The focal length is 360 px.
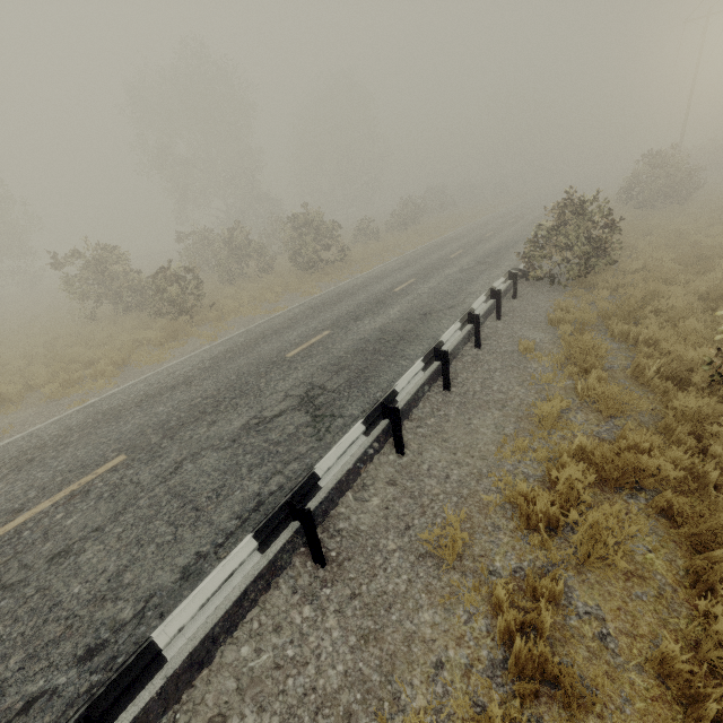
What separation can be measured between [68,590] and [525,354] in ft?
27.4

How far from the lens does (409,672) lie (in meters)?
3.06

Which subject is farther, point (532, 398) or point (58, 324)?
point (58, 324)

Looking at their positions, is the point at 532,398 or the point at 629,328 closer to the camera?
the point at 532,398

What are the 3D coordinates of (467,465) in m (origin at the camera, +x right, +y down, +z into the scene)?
(1.50, 1.49, 5.14)

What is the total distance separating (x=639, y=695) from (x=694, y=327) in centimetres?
741

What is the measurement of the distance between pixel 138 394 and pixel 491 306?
9.73 metres

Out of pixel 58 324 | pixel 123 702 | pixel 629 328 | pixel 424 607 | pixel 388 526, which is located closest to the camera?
pixel 123 702

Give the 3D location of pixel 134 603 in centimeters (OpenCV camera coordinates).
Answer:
(-236, 253, 377)

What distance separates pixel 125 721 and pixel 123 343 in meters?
13.6

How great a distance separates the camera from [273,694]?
305 cm

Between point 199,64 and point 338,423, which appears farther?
point 199,64

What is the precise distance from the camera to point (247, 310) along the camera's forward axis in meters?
15.1

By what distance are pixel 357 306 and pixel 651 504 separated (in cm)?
952

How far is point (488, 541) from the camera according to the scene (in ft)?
13.2

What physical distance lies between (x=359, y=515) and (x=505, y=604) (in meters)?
1.91

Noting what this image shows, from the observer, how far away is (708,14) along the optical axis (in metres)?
27.1

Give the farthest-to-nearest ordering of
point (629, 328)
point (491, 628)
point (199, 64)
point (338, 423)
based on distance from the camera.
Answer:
1. point (199, 64)
2. point (629, 328)
3. point (338, 423)
4. point (491, 628)

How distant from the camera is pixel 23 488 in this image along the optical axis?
5.80 m

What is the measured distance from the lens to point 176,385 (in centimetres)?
864

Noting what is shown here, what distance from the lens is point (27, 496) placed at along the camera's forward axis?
18.3 ft

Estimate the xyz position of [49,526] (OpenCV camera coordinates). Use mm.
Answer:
(-4236, 2244, 4902)

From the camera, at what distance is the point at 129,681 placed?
2.58m
